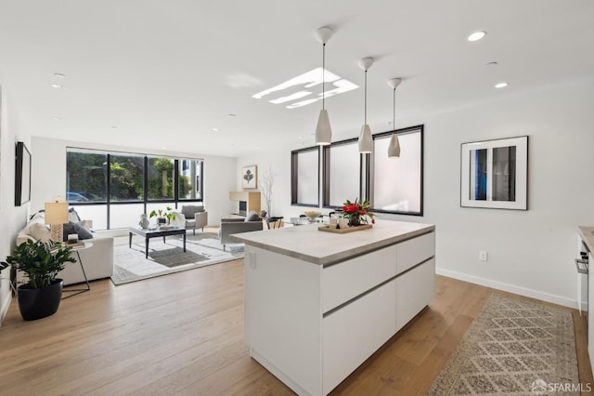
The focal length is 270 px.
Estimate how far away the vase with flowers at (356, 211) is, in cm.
273.2
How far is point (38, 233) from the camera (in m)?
3.613
